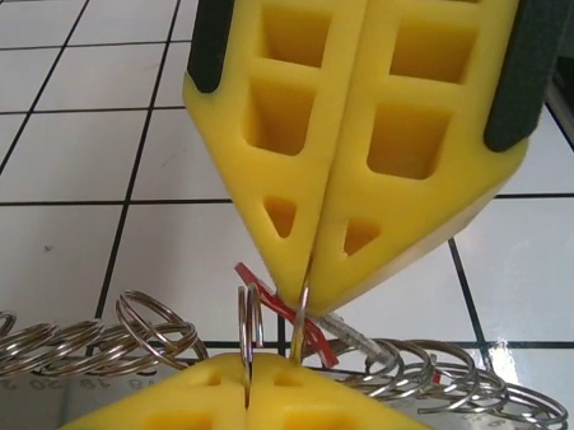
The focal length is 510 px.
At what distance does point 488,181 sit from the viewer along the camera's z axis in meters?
0.072

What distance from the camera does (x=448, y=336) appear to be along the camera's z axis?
10.46 inches

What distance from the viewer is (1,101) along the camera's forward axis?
397 millimetres

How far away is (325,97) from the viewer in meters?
0.074

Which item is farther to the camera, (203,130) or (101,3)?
(101,3)

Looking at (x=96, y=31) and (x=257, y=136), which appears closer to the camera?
(x=257, y=136)

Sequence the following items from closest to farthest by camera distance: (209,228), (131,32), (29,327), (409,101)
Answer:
(409,101), (29,327), (209,228), (131,32)

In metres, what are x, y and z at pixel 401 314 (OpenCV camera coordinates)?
(0.060, 0.052, 0.274)

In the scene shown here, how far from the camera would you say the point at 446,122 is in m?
0.073

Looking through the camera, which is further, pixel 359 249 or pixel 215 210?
pixel 215 210

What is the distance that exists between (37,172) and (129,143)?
0.068m

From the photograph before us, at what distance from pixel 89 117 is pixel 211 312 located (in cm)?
20.5

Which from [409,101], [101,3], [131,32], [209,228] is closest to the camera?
[409,101]

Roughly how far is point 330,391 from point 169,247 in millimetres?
236

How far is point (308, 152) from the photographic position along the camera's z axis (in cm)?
7.5

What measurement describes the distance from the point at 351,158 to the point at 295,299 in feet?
0.076

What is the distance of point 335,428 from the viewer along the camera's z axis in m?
0.075

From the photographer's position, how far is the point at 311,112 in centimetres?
7.9

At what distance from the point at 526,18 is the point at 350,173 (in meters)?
0.031

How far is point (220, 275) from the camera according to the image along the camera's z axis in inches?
11.36

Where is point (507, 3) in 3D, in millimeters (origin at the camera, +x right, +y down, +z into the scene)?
(30, -29, 69)

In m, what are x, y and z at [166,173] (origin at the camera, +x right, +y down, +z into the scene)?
(-0.084, -0.029, 0.342)

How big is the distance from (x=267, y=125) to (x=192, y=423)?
48mm
